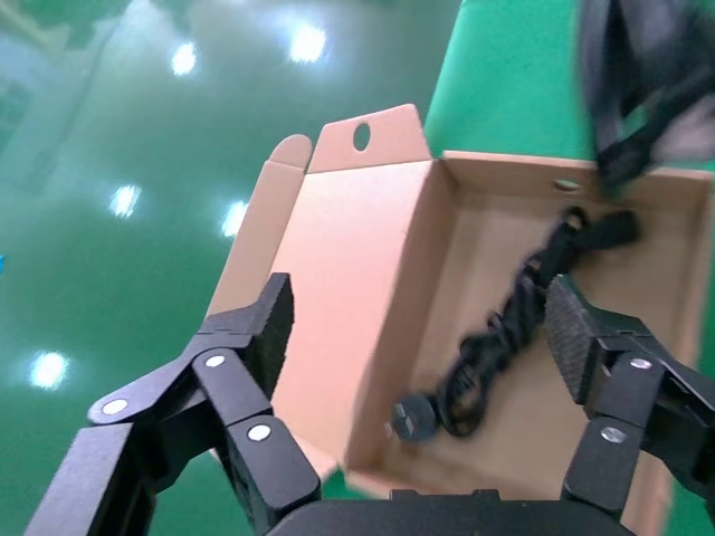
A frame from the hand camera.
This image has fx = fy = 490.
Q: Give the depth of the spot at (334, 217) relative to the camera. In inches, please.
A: Approximately 16.6 inches.
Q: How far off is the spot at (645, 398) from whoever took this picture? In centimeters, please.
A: Somewhere near 9.5 centimeters.
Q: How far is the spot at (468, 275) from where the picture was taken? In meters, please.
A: Around 0.371 meters.
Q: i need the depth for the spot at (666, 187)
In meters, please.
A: The spot at (666, 187) sits about 0.290 meters away.
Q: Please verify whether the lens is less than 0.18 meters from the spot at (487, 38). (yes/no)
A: no
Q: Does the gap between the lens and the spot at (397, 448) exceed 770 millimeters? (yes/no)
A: no
